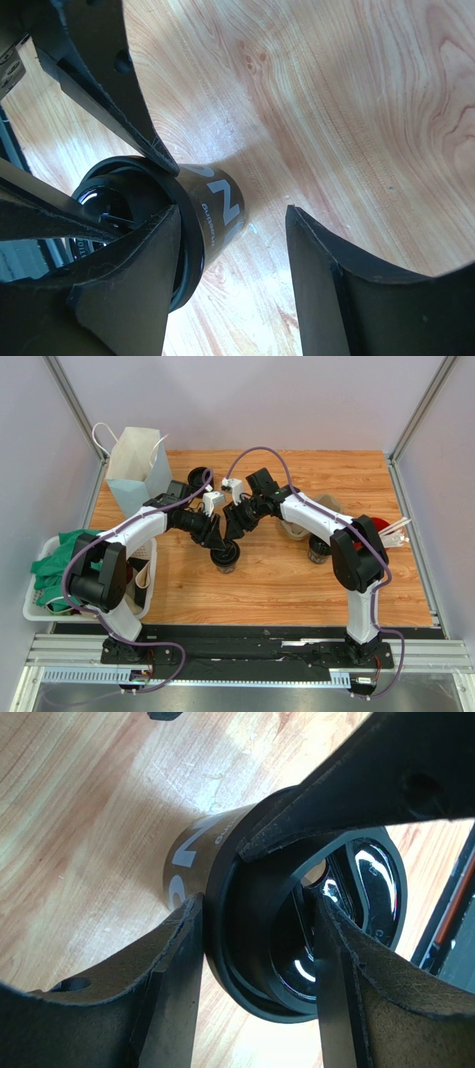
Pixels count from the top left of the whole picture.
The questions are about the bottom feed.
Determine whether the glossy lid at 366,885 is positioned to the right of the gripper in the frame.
Yes
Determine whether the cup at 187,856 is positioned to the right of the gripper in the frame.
No
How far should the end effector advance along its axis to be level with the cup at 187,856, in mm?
38 millimetres
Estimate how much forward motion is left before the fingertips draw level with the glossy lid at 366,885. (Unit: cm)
0.9 centimetres
